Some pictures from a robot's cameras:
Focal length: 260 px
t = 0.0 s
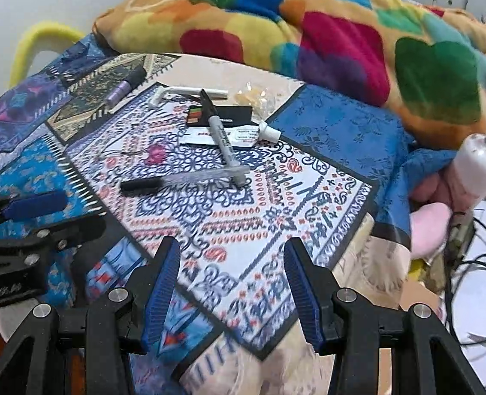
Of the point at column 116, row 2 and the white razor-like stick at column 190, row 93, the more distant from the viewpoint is the point at column 116, row 2.
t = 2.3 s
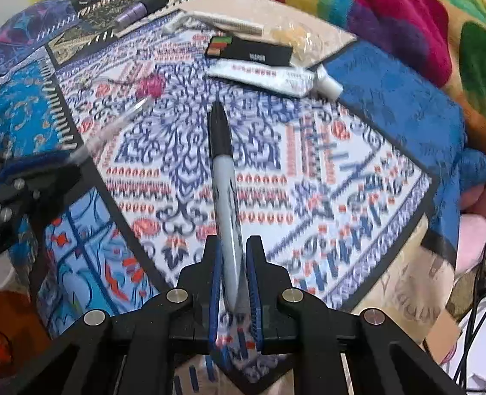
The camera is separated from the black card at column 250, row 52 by 19.8 centimetres.
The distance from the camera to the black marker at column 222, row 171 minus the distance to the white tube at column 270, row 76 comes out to -4.0 centimetres.
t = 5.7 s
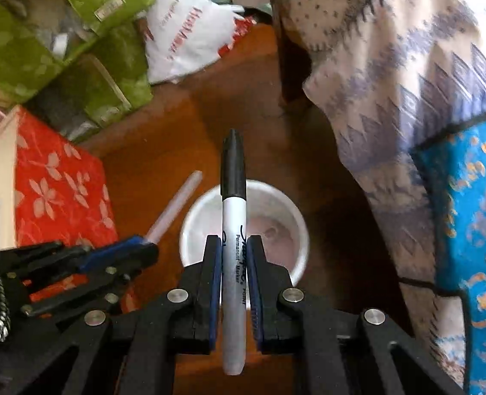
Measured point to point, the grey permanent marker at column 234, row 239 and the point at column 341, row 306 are 47.0 centimetres apart.
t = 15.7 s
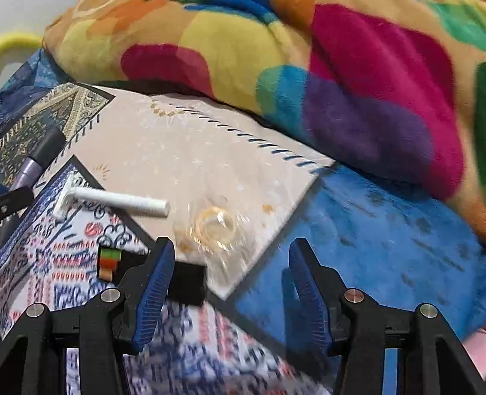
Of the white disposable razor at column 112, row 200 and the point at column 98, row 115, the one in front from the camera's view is the white disposable razor at column 112, row 200.
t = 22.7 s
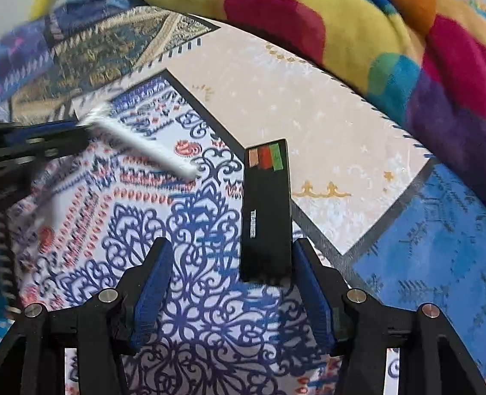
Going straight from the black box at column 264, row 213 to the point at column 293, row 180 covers 2.7 centimetres.
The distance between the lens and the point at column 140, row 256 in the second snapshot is 13.4 centimetres.
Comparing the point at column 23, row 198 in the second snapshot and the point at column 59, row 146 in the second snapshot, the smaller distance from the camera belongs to the point at column 23, row 198 in the second snapshot.
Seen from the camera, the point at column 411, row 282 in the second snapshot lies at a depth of 15.0 centimetres.
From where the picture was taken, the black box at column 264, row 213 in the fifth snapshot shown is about 13.1 centimetres away.
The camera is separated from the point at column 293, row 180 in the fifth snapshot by 14.4 centimetres.
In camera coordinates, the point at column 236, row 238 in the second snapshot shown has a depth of 12.6 centimetres.
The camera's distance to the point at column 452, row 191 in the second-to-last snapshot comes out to 15.4 centimetres.
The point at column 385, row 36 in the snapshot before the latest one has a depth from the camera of 16.5 centimetres.
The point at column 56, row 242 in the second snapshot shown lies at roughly 13.8 centimetres from the camera.
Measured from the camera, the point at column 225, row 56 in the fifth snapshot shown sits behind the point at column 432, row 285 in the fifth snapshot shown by 8.8 centimetres.
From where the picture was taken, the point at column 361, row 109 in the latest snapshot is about 16.5 centimetres away.
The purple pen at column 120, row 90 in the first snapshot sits 33.4 centimetres from the camera.
